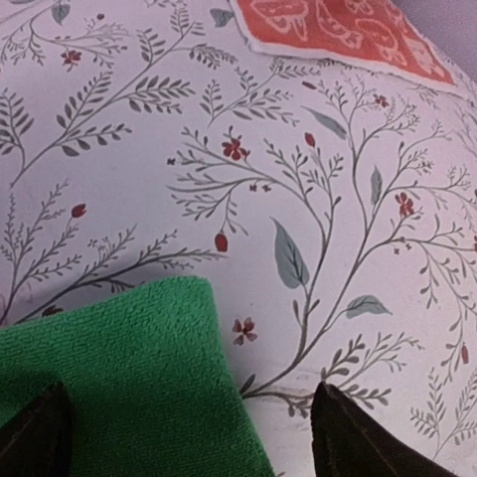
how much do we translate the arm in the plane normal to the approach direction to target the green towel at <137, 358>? 1.7 cm left and 1.0 cm up.
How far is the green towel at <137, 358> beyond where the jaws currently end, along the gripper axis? 1.0 cm.
